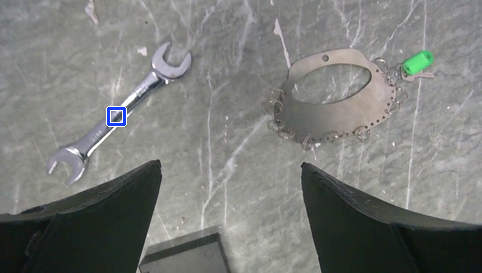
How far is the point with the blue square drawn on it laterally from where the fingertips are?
151 millimeters left

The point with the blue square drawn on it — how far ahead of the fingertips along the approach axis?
132 millimeters

